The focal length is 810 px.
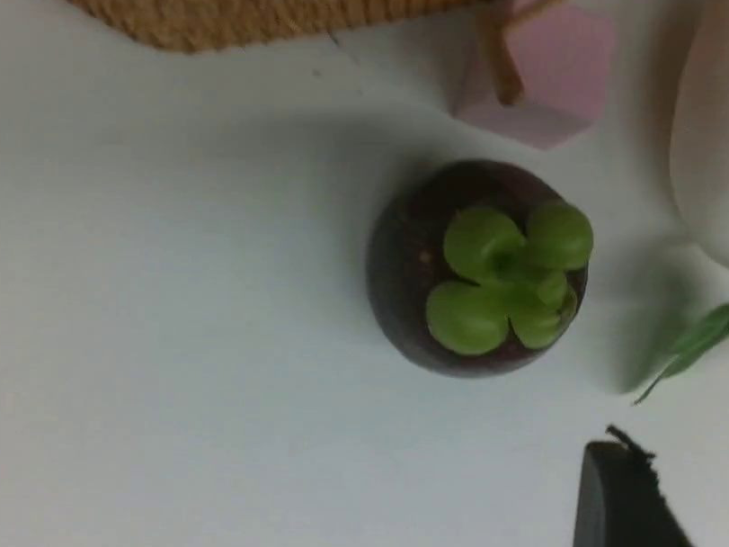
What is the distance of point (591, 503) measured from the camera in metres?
0.10

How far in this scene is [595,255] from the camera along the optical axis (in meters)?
0.27

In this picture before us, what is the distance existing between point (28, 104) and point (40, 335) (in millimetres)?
66

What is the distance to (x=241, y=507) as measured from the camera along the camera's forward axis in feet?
0.77

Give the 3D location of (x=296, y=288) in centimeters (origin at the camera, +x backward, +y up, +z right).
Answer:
(-24.7, -0.5, -2.1)

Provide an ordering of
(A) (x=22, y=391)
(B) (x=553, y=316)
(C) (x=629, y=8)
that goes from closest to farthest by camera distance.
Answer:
(B) (x=553, y=316), (A) (x=22, y=391), (C) (x=629, y=8)

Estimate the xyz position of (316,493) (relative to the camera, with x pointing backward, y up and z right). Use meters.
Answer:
(-0.238, -0.065, -0.014)

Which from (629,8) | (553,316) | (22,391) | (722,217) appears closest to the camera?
(553,316)

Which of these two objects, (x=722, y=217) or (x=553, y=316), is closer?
(x=553, y=316)

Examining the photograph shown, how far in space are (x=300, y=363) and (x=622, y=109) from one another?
0.469ft

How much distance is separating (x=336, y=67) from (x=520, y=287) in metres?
0.11

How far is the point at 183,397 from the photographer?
235 millimetres

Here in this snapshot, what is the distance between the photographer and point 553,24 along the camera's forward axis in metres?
0.23

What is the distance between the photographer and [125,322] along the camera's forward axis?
234 mm

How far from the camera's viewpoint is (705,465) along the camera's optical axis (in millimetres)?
268

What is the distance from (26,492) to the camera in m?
0.22

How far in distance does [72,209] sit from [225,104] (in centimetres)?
5.5

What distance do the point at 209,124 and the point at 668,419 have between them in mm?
177

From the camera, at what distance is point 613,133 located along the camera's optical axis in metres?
0.28

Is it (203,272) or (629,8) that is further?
(629,8)

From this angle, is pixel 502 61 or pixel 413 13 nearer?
pixel 502 61

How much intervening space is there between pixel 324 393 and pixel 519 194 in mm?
84

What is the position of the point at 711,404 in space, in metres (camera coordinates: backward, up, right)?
(-0.272, -0.045, 0.118)
